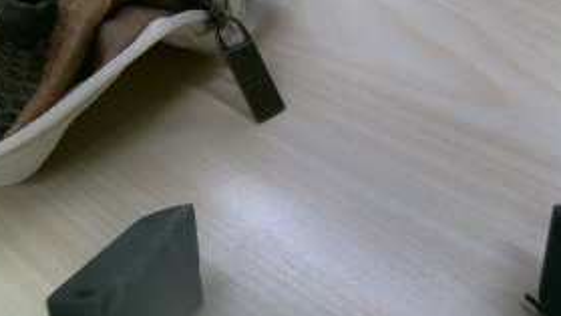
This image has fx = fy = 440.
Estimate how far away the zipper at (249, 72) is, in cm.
12.0
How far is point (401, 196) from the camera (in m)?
0.122
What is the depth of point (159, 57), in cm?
14.6
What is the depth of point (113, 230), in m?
0.116
